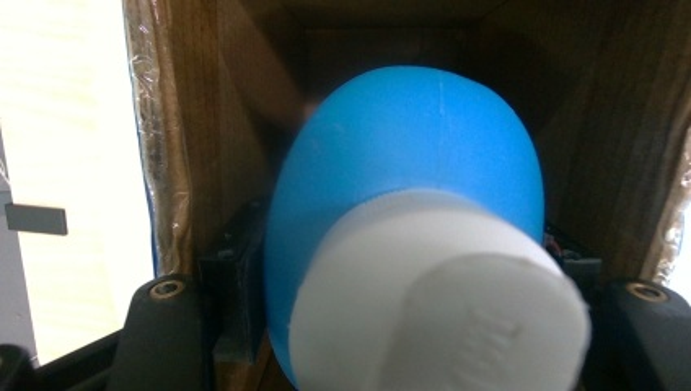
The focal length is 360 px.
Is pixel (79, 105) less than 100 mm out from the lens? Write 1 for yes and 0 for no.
0
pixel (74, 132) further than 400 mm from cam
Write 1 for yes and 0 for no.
0
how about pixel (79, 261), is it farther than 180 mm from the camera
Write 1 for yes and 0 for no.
1
